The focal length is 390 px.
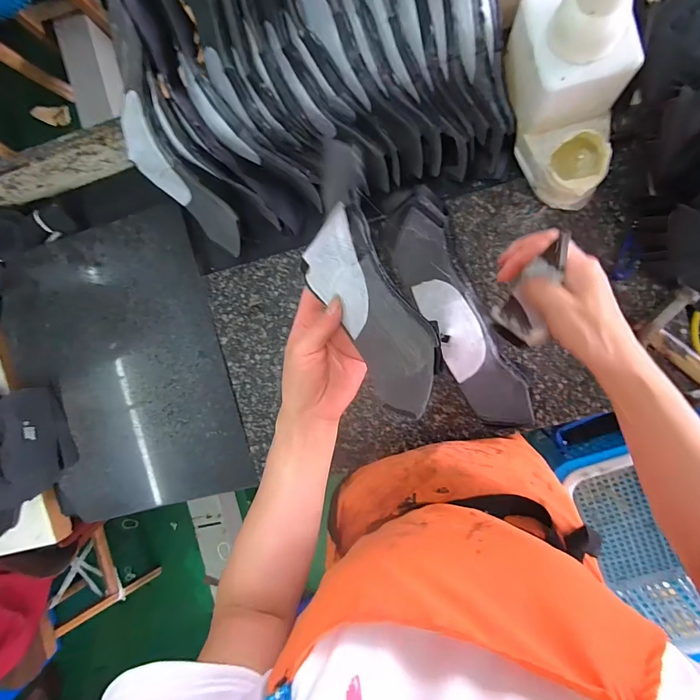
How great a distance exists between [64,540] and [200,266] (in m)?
0.581

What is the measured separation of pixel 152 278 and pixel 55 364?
22.5 centimetres

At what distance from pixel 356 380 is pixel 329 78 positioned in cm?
35.8

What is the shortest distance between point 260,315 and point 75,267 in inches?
12.66

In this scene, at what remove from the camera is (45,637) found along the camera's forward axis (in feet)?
3.548

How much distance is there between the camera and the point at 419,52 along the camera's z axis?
445 millimetres

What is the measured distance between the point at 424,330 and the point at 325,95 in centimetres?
35.1

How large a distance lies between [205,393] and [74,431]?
0.245 m

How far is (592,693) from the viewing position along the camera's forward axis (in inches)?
7.03

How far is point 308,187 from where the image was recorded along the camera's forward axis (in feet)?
1.672

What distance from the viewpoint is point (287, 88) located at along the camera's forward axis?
18.27 inches

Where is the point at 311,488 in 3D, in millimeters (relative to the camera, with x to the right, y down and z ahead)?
(-36, 129, 368)

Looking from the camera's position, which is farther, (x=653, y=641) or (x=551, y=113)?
(x=551, y=113)

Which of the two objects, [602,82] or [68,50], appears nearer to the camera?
[602,82]

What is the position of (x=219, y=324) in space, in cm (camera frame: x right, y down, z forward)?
(-20.3, -4.0, 61.0)

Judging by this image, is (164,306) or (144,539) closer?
(164,306)

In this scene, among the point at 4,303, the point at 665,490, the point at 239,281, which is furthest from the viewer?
the point at 4,303

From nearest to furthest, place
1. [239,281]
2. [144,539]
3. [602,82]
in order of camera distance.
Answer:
[602,82]
[239,281]
[144,539]

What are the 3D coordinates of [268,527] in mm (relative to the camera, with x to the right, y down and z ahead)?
(-73, 160, 353)

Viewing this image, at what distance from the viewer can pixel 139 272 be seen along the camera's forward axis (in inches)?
24.40

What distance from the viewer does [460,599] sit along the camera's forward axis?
219 millimetres

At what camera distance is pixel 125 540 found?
1.510 metres

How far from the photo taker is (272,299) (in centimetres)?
59.5
